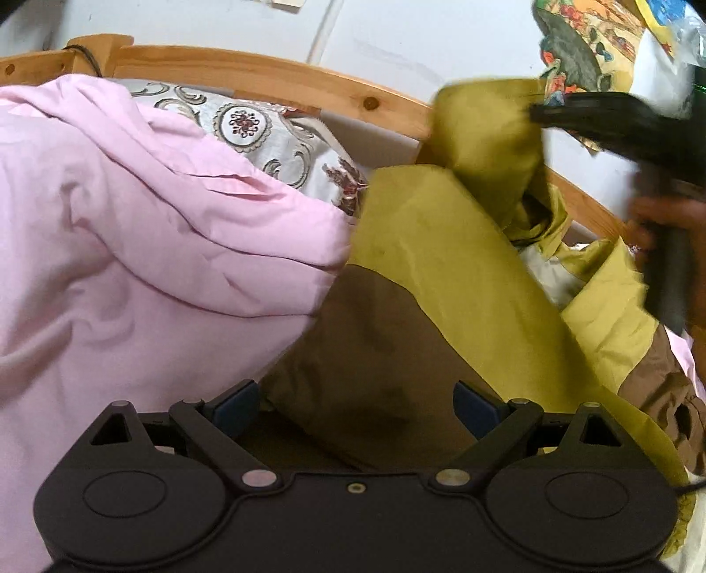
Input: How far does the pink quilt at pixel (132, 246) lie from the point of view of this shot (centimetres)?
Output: 17.2 cm.
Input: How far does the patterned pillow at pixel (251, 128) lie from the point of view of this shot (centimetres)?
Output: 31.0 cm.
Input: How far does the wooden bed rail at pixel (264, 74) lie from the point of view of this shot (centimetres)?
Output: 33.8 cm.
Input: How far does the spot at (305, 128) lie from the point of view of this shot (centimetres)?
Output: 36.9 cm.
